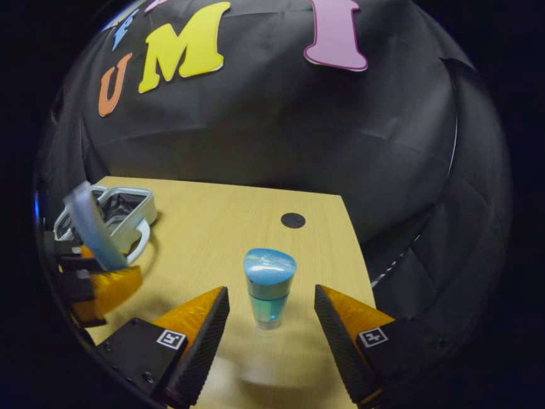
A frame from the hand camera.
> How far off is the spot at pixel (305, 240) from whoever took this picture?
385 mm
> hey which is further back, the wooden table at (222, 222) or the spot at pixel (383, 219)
the spot at pixel (383, 219)
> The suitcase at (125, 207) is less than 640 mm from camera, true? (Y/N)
Y
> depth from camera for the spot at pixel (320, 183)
538 mm
